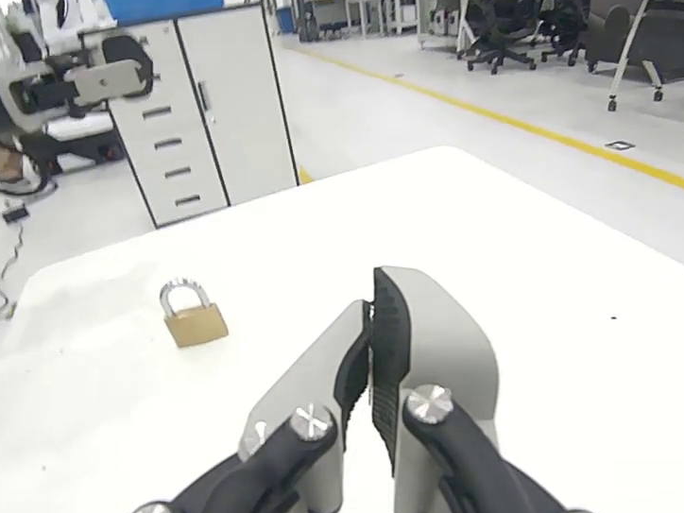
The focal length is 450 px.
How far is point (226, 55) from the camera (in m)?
1.79
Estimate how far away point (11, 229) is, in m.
2.66
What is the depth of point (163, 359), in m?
0.38
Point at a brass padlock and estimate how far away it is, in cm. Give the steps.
Position in the image: (196, 325)
Edge pixels: (165, 323), (212, 302)
Apparent size = sqrt((212 - 165)^2 + (323 - 302)^2) = 51 px
Actual size ≈ 4.2 cm
Depth = focal length * actual size / apparent size = 450 * 4.2 / 51 = 37.1 cm
